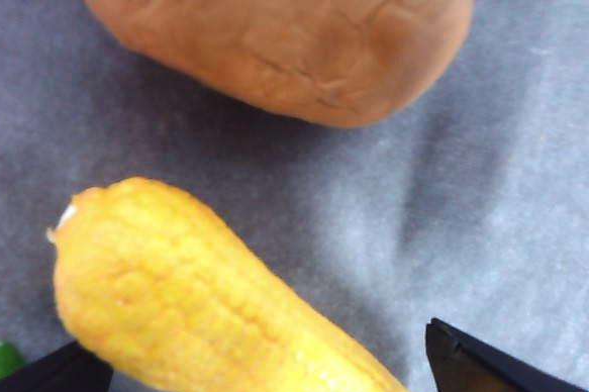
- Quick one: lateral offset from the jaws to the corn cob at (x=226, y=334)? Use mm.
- left: 11 mm
